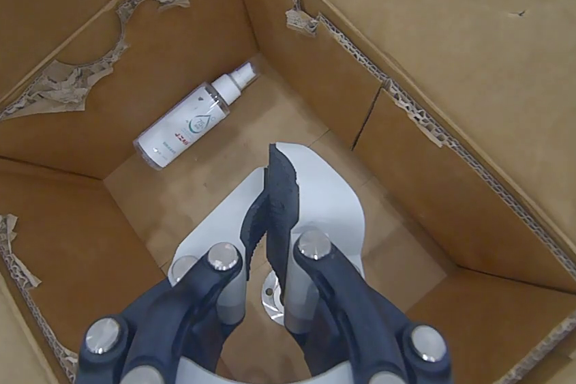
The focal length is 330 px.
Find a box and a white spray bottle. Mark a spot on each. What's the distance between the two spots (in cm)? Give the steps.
Box: pixel (483, 21), depth ≈ 13.5 cm
White spray bottle: pixel (204, 108), depth ≈ 31.4 cm
Difference in the image plane ≈ 15.5 cm
Depth difference = 31.4 - 13.5 = 17.9 cm
Total distance = √(difference in the image plane² + depth difference²) = √(15.5² + 17.9²) = 23.7 cm
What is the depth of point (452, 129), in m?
0.158
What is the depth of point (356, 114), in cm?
24.3
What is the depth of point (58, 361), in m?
0.176
